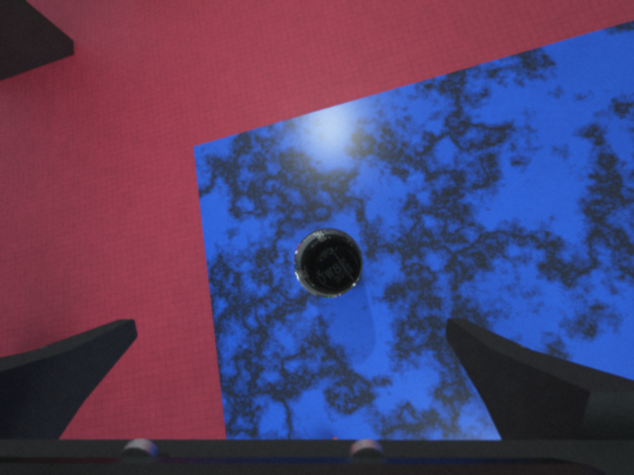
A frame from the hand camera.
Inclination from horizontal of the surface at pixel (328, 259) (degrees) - 0°
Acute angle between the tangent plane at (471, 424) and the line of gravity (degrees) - 90°
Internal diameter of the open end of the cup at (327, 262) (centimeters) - 7 centimeters
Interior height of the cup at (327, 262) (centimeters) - 11 centimeters
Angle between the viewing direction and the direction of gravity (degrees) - 13°
